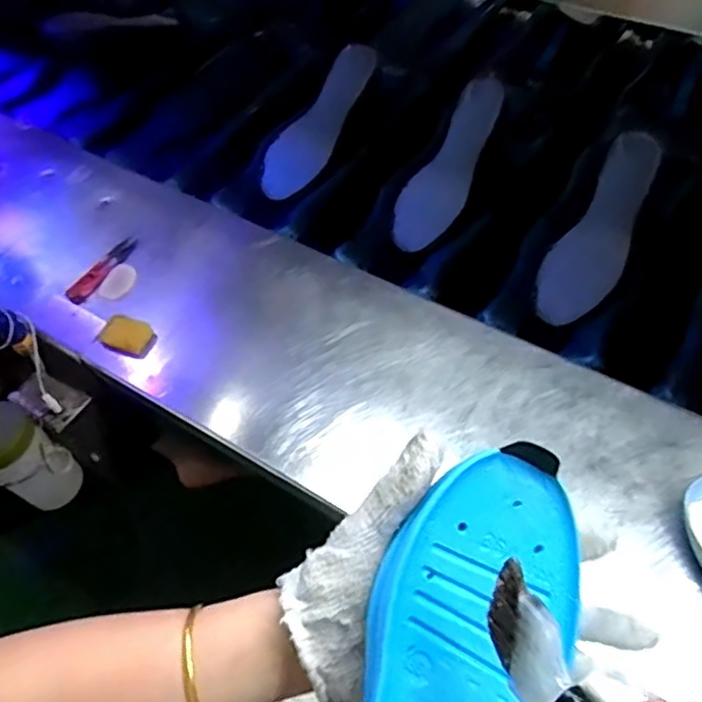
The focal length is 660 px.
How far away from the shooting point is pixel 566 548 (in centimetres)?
32.1

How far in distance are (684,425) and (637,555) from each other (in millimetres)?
130

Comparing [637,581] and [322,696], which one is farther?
[637,581]

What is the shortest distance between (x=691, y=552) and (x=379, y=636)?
13.02 inches

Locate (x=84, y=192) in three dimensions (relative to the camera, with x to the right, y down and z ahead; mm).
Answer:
(-345, -205, 853)

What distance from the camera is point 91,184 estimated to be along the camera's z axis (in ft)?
2.804

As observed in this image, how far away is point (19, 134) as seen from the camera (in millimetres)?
962

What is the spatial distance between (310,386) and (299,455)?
7.2cm

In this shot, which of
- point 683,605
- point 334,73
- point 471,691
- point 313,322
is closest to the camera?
point 471,691

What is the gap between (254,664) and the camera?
33.1 centimetres

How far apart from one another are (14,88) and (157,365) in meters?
0.620

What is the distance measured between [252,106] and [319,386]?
0.544 m

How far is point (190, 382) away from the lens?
2.486ft

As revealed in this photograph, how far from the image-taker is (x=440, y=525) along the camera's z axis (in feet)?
1.040

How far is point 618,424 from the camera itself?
1.926 ft

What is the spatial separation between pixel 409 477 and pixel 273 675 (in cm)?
12.5

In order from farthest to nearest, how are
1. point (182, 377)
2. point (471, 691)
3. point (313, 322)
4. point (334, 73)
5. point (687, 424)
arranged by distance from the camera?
point (334, 73), point (182, 377), point (313, 322), point (687, 424), point (471, 691)

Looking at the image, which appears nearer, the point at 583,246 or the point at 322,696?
the point at 322,696

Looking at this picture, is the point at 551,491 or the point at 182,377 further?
the point at 182,377

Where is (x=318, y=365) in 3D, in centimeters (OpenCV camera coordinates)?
(-3.2, 1.5, 65.1)

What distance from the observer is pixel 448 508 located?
1.044 ft

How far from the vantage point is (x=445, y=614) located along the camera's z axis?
312mm

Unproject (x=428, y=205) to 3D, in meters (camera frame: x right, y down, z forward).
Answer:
(0.092, -0.174, 0.790)
